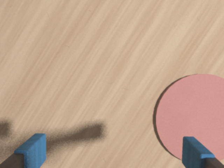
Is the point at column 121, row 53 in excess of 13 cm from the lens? yes
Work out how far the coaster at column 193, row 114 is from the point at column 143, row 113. Somewhere around 4.9 cm.
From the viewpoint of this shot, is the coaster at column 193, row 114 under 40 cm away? yes
